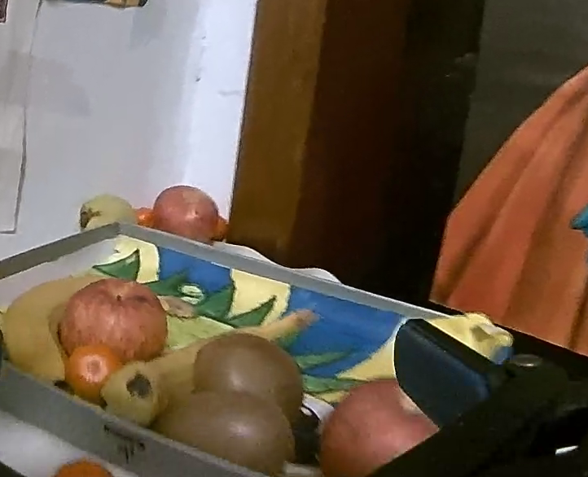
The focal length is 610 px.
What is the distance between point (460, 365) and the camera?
107 mm

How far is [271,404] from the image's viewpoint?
11.10 inches

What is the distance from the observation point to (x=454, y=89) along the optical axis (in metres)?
0.72

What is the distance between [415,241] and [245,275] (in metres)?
0.34

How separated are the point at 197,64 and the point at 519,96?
0.38 metres

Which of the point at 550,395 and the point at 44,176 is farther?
the point at 44,176

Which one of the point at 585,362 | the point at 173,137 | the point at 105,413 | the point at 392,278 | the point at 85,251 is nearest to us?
the point at 105,413

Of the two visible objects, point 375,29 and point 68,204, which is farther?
point 375,29

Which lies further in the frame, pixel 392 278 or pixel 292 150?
pixel 392 278

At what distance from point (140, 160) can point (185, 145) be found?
0.227 ft

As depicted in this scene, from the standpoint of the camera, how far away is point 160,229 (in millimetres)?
590

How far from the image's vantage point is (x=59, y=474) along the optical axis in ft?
0.83

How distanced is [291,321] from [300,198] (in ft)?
0.57

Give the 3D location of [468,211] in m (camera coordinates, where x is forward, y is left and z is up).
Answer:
(0.746, -0.221, 0.031)

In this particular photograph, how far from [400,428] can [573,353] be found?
1.760 ft

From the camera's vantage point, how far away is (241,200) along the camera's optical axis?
645 millimetres

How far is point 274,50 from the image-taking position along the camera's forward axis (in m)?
0.59

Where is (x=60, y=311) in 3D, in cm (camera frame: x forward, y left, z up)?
(38.4, 15.4, -5.1)

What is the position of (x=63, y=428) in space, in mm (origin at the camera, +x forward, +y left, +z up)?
(292, 117, -102)

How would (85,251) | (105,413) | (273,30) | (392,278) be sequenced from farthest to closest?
(392,278), (273,30), (85,251), (105,413)

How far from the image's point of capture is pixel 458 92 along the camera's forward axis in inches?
28.23

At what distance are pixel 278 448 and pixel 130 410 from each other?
6.9 cm

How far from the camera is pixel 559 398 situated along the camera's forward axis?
0.08 m
